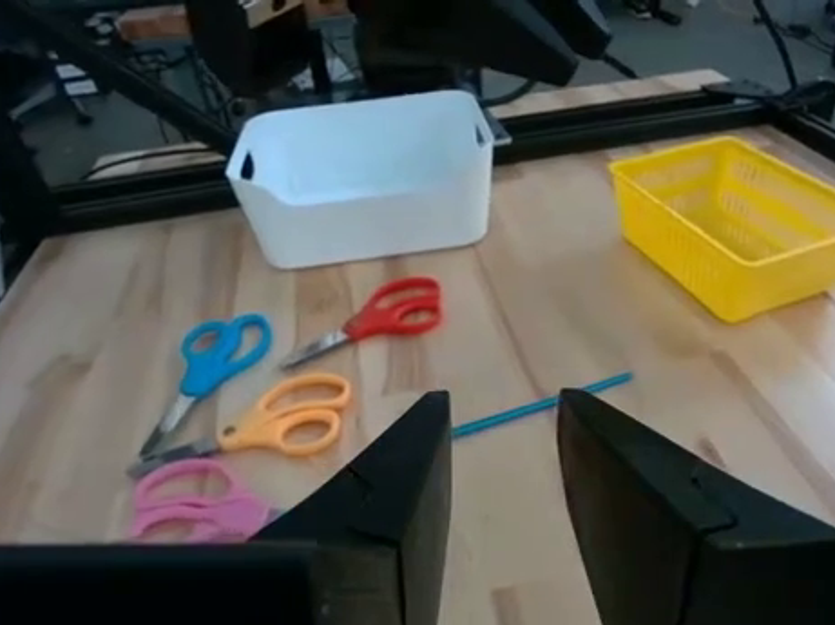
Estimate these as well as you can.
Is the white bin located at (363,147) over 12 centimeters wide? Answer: yes
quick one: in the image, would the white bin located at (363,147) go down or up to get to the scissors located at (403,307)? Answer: down
